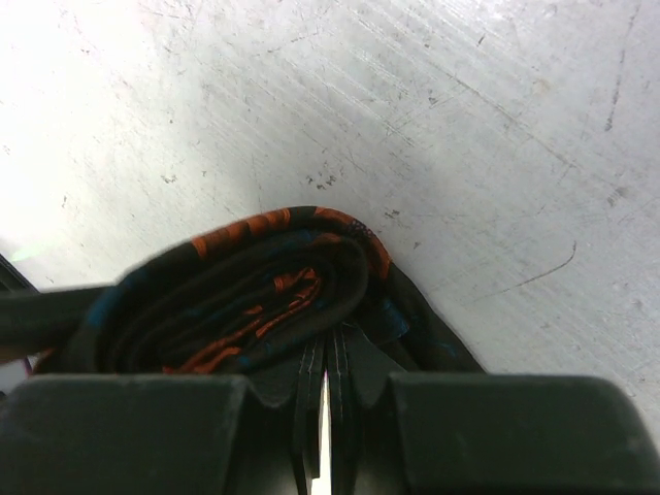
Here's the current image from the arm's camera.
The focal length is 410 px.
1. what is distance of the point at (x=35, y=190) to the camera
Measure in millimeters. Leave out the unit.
247
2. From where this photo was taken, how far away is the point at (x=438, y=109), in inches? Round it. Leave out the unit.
4
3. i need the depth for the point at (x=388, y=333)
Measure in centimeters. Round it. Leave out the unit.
14
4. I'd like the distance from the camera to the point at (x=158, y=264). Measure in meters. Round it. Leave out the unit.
0.10
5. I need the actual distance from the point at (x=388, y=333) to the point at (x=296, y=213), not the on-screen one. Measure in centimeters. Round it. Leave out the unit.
5
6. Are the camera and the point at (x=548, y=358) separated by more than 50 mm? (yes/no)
yes
